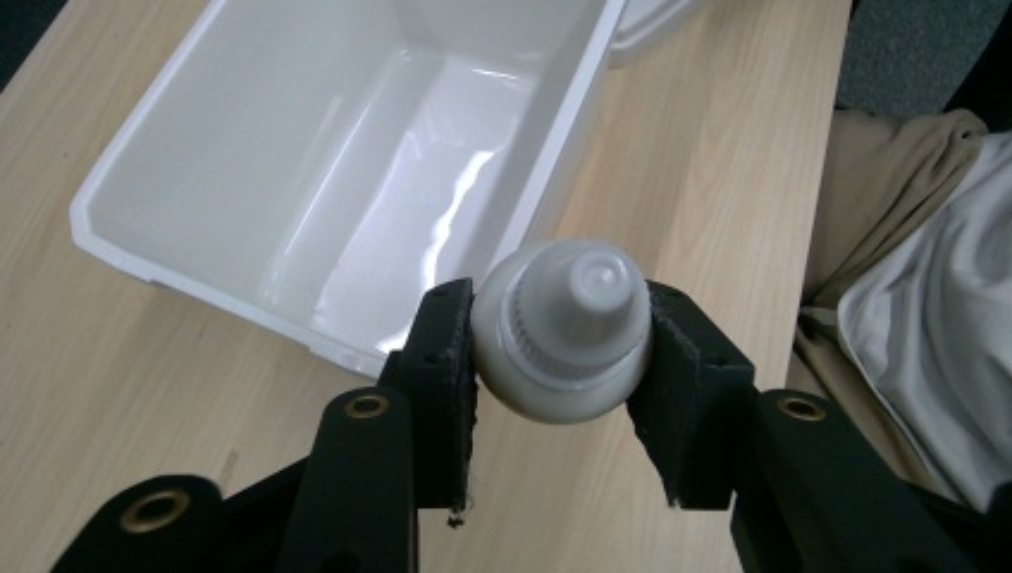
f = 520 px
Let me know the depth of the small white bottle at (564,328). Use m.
0.079 m.
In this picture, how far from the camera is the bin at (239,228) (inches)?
11.8 in.
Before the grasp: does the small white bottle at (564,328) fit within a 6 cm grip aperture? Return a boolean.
True
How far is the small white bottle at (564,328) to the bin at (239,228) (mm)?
279 mm.
